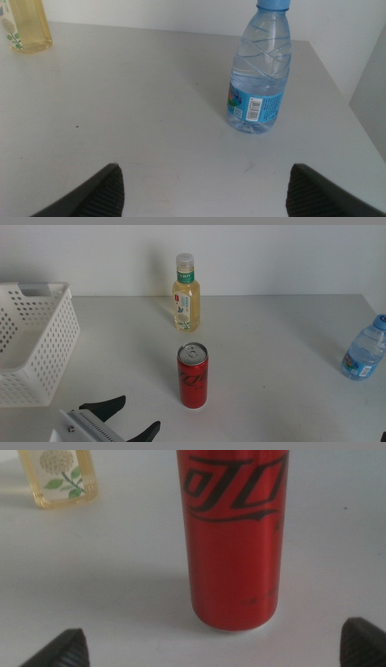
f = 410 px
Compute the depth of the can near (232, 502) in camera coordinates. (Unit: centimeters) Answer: Around 19.9cm.
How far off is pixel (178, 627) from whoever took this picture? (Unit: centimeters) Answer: Depth: 26.8cm.
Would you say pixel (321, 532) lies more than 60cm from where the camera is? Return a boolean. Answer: false
